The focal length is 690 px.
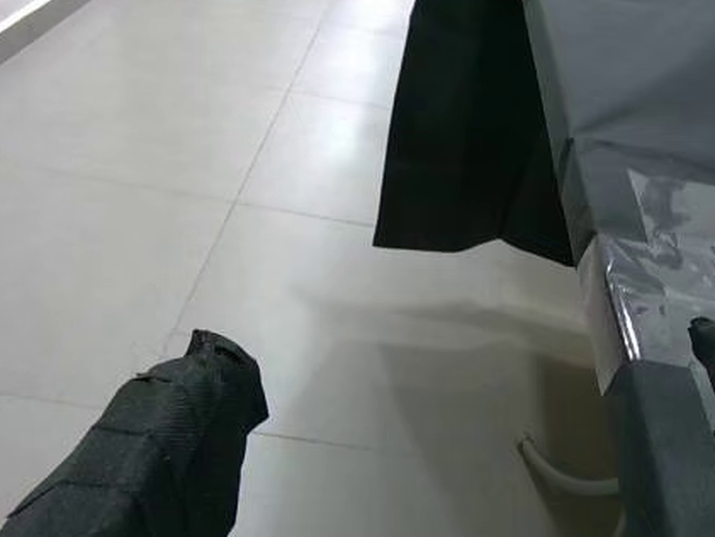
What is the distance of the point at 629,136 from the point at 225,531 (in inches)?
9.57

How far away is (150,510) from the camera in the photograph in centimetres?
6.9

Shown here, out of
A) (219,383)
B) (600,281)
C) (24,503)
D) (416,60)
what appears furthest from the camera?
(416,60)

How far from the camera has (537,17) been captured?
401 millimetres

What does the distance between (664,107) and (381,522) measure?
704 mm

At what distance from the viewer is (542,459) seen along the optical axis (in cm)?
96.5

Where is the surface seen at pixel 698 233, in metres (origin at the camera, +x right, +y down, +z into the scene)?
(0.116, -0.012, 0.223)

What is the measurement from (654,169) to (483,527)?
0.732 meters

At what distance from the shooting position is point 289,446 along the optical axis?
0.952 metres

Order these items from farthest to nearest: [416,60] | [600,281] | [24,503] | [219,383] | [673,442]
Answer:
[416,60], [600,281], [673,442], [219,383], [24,503]

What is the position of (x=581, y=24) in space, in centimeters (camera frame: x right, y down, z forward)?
(12.7, -13.8, 38.3)

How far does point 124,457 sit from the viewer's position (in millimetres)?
71

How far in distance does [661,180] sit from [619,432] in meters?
0.120

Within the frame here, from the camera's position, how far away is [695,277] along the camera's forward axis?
20.3 centimetres

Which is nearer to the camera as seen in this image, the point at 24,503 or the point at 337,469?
the point at 24,503

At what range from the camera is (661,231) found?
222 mm

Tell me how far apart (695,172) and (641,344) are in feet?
0.375

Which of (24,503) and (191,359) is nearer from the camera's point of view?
(24,503)

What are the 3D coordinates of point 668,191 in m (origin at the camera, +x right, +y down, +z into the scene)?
(0.115, -0.028, 0.245)

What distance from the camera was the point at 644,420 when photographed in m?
0.159

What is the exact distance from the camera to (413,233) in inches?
40.73

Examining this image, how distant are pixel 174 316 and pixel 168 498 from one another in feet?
3.580
